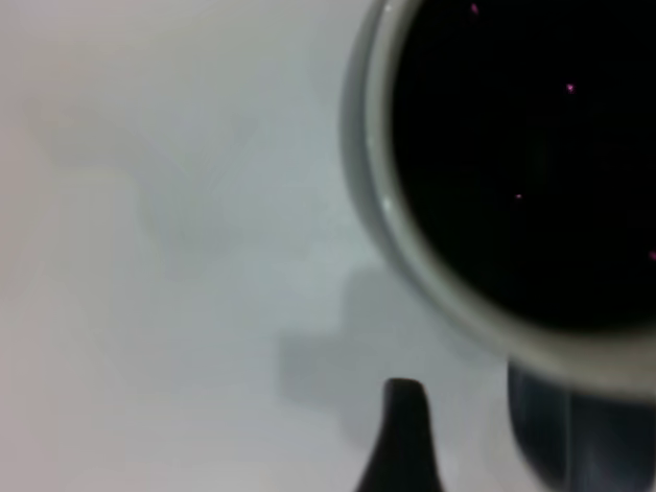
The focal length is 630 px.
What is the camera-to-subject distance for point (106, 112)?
0.673ft

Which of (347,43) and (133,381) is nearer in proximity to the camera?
(347,43)

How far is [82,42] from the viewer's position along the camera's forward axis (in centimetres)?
20.3

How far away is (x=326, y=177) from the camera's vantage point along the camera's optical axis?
0.20 m

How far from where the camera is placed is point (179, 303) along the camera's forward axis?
0.21 m

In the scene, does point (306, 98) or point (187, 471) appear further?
point (187, 471)

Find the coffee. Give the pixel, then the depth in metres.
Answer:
(524, 150), 0.195 metres

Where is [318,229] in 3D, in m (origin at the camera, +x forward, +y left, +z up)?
(0.206, 0.003, 0.005)

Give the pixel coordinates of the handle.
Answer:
(577, 438)

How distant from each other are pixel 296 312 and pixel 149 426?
0.215ft

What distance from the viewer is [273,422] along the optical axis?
0.22 metres

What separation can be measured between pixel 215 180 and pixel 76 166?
46 mm

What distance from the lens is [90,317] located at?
21.5 cm

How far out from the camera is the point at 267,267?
20.9cm

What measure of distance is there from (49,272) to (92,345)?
0.03 metres

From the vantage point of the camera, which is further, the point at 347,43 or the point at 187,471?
the point at 187,471

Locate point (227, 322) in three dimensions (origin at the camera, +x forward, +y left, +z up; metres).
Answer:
(0.213, 0.034, -0.026)

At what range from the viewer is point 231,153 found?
20.4 cm

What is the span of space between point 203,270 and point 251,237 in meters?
0.02
